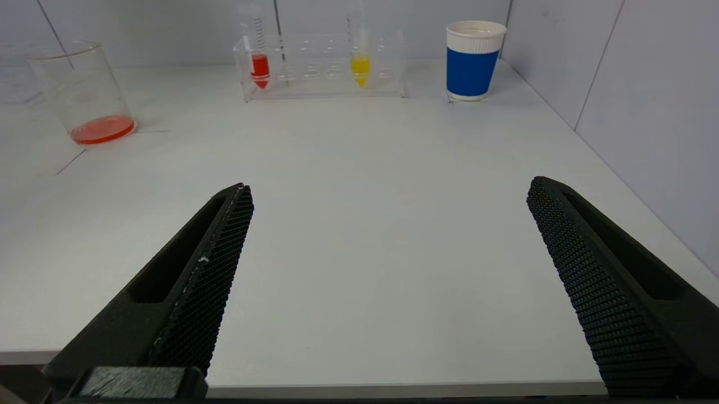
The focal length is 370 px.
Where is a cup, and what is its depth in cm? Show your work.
Location: (475, 37)
Edge pixels: (447, 60), (496, 60)
Span in pixels = 496 - 447 = 49 px
Physical span ≈ 6.3 cm
Depth = focal length * physical span / span in pixels = 370 * 6.3 / 49 = 47.6 cm
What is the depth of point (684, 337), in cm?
6.6
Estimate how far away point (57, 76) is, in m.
0.393
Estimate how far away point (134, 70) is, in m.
0.664
